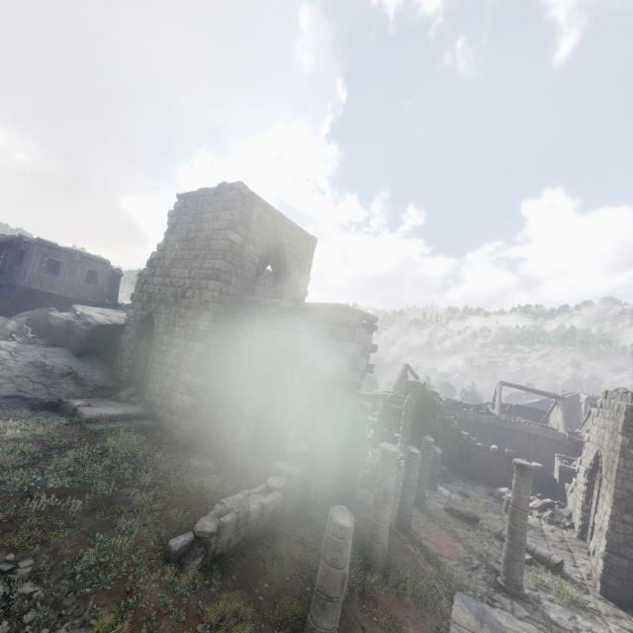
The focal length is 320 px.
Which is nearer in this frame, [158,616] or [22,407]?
[158,616]

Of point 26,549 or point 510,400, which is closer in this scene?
point 26,549

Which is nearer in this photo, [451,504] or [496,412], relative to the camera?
[451,504]

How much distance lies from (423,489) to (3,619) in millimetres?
14317

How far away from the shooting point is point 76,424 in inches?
425

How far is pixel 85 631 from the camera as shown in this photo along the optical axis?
487cm

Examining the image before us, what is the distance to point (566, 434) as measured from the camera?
24438 millimetres

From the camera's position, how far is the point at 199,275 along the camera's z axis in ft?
42.8

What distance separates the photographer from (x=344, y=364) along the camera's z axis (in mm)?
10023

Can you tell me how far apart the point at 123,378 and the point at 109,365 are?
204 cm

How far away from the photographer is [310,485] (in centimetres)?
1004

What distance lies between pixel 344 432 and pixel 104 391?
1075 cm

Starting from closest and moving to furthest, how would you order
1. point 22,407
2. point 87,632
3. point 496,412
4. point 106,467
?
point 87,632, point 106,467, point 22,407, point 496,412

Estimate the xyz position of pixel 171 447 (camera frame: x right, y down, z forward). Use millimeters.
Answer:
(-5301, 4794, 11578)

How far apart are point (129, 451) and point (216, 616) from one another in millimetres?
6071

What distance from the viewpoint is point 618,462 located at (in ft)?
36.3

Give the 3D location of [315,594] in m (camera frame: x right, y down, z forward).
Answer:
(-0.03, 5.15, 5.86)

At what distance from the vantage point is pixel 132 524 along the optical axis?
690cm

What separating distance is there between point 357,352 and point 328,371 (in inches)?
45.2

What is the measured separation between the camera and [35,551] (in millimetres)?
5734

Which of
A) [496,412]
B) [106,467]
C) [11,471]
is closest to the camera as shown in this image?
[11,471]

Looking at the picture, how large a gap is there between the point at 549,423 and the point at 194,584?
113 ft

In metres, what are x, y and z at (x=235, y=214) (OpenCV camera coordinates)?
(-3.23, -4.10, 12.67)
